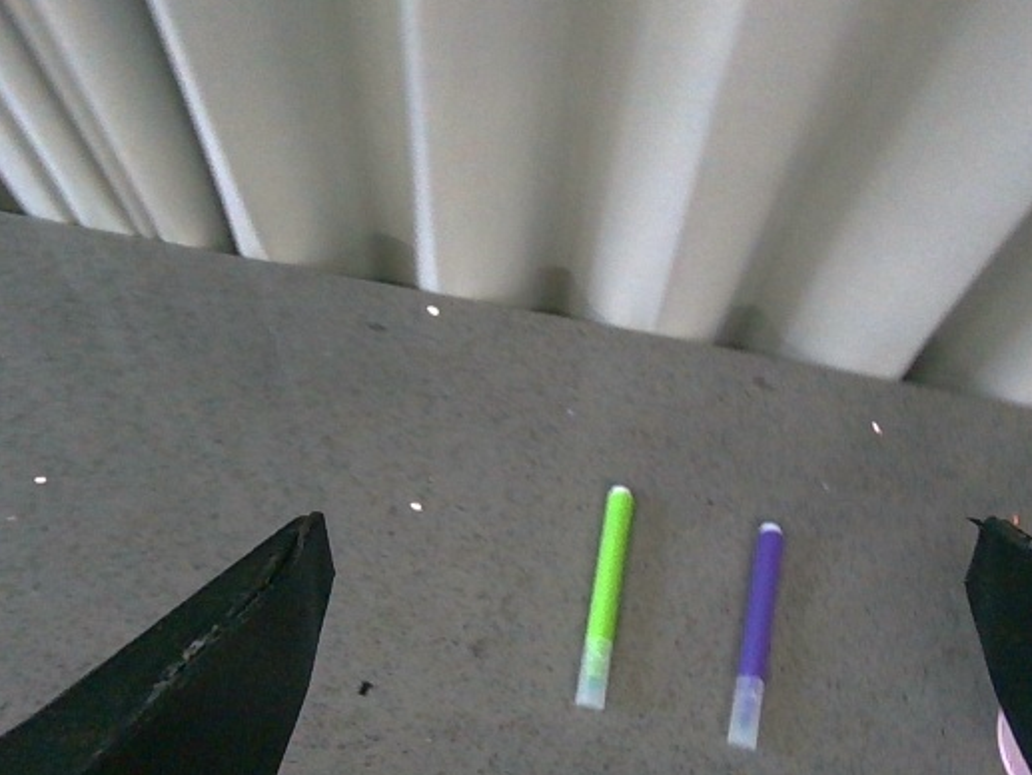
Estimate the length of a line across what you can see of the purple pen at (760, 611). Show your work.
Physical span ~ 13.9 cm
Edge pixels: (741, 748), (773, 525)
Span in the image = sqrt((773 - 741)**2 + (748 - 525)**2) = 225 px
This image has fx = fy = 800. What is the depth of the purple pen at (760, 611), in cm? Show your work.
Distance = focal length * physical span / span in the image = 800 * 13.9 / 225 = 49.4 cm
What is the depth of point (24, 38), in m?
0.451
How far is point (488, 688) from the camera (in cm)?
43.8
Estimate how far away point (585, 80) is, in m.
0.445
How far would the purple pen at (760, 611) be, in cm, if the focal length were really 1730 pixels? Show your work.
Distance = focal length * physical span / span in the image = 1730 * 13.9 / 225 = 106.9 cm
